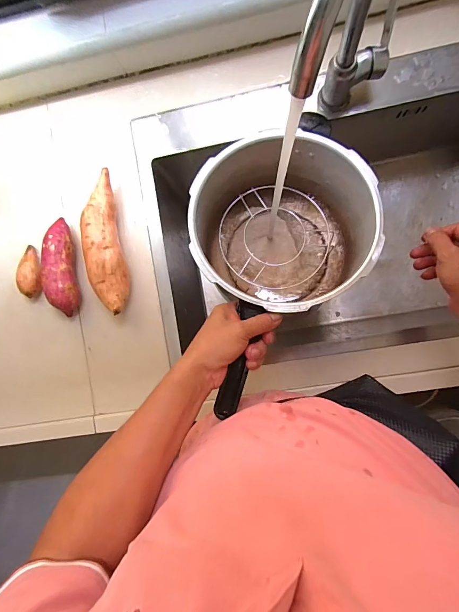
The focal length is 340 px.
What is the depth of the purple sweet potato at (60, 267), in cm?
57.4
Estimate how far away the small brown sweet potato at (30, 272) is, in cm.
58.9
